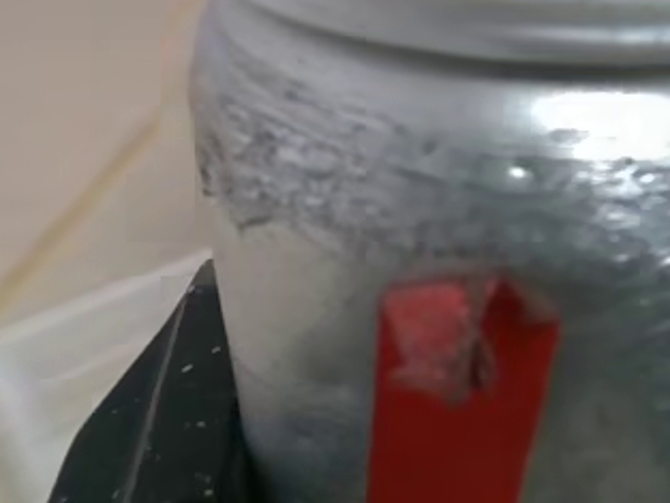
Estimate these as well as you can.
So how far away from us is the spot at 129,388 in this picture?
~6.9 cm
How far does the camera sit from the spot at 354,493?
~5.9 cm
Tell me whether the spot at 116,163 is closer to the camera than the spot at 260,456. Return a boolean.
False
For this image, is the spot at 90,185 less than 23 cm away from the camera? Return a boolean.
False
Need depth of the spot at 112,418 from the camera.
~6.7 cm
depth from camera for the spot at 245,191
~5.7 cm
Based on this photo, what's the distance between the spot at 129,388 and the spot at 90,185?
~32.3 cm
